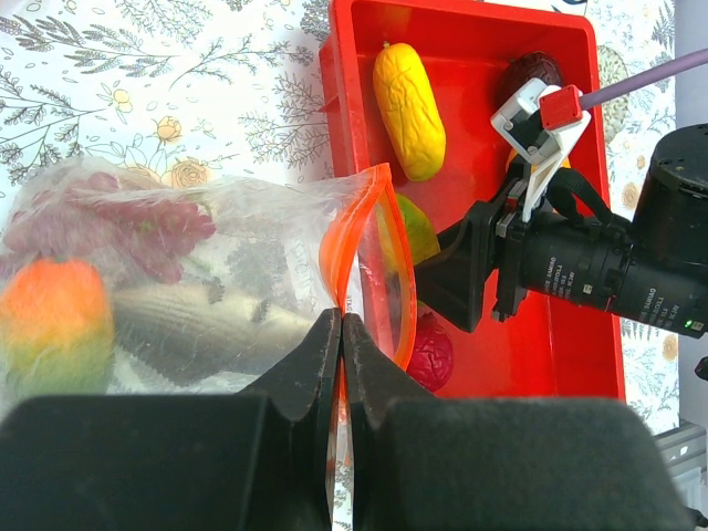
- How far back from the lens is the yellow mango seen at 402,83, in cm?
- around 37.1 cm
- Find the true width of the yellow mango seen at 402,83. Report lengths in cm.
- around 4.8 cm
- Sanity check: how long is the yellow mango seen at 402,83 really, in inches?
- around 4.8 in
